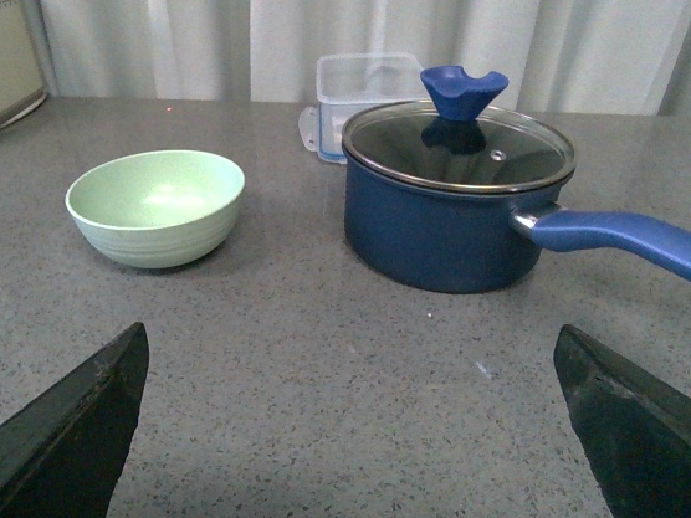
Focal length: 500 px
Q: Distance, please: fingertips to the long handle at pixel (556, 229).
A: approx 9.4 in
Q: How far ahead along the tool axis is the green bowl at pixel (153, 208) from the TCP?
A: Around 12.1 in to go.
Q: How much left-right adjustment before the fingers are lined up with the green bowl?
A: I'd say 5.5 in left.
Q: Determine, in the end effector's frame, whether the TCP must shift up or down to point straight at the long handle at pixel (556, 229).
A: Go down.
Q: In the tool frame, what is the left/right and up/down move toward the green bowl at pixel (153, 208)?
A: Go 5.5 in left and 5.3 in down.
